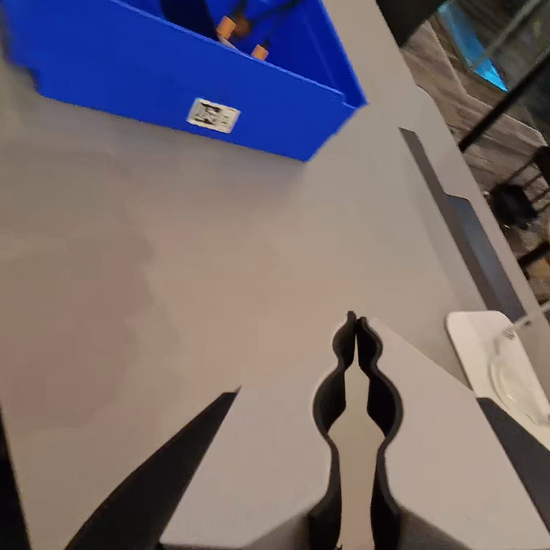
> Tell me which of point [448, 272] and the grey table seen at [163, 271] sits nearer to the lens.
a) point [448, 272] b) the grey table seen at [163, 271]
b)
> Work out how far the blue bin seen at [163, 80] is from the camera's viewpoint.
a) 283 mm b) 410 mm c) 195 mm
b)
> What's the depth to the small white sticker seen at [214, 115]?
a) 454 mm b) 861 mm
a)
